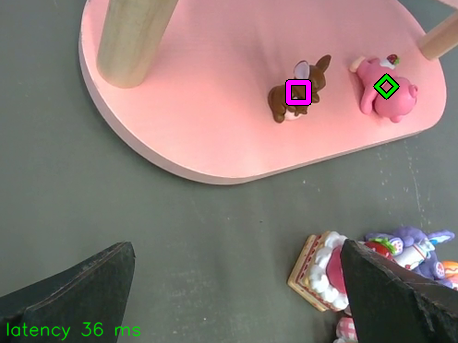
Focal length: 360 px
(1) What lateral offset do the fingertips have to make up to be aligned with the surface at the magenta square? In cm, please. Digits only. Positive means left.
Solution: -4.3
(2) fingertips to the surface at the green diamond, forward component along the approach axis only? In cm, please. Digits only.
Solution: 19.8
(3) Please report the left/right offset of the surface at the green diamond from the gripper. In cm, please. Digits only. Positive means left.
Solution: -12.9
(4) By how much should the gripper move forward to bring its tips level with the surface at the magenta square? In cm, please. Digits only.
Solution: 13.9
